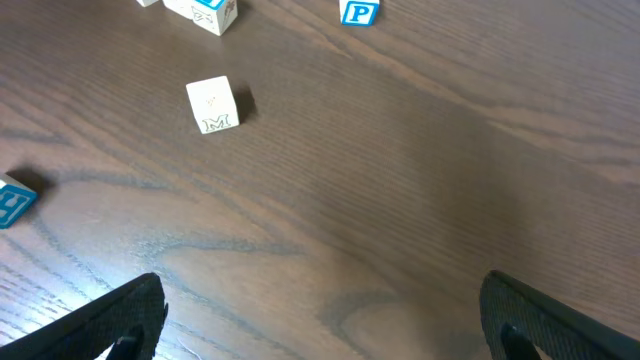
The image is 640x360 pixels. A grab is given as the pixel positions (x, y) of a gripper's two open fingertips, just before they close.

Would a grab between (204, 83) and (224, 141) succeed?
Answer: Yes

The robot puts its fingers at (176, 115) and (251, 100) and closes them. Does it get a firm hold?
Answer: Yes

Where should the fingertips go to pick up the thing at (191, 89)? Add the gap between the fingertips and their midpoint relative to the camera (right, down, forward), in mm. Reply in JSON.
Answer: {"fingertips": [[182, 118], [248, 104]], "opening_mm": 53, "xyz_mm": [-80, -54, 259]}

